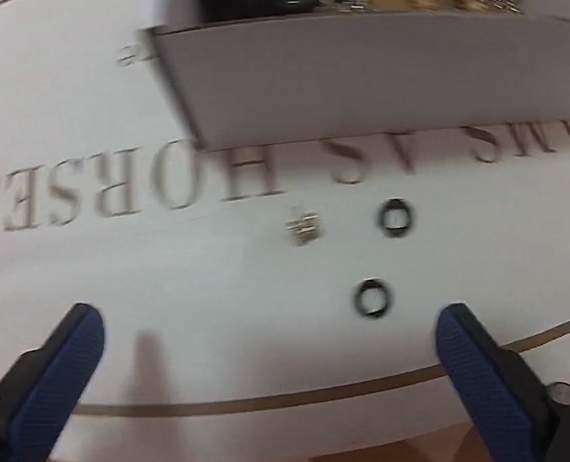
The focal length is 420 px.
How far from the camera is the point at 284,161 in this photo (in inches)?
6.23

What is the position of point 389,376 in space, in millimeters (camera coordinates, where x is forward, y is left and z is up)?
(139, -37, -52)

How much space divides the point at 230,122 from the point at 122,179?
53 mm

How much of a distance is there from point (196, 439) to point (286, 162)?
0.110m

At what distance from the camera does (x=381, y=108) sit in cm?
14.1

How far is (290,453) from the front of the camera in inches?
5.23

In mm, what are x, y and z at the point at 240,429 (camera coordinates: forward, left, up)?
(135, 15, -71)

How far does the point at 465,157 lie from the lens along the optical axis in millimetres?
158

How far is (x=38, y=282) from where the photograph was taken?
14.8 centimetres

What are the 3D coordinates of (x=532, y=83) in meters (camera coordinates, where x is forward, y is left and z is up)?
(0.129, -0.094, 0.052)

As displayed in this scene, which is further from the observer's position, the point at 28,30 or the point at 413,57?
the point at 28,30

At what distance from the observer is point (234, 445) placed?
134mm

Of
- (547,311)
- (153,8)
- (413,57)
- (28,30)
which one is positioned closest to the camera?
(153,8)

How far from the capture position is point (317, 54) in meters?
0.106

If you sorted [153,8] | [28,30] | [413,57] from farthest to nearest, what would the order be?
[28,30] > [413,57] > [153,8]

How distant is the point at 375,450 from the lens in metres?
0.132

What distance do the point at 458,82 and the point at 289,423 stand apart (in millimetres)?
131

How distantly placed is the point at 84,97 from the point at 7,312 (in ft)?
0.338

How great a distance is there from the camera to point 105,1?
0.182 meters

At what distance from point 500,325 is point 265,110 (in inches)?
4.67

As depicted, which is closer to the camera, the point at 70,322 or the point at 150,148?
the point at 70,322

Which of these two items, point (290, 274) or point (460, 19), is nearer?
point (460, 19)

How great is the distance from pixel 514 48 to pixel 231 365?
0.464ft
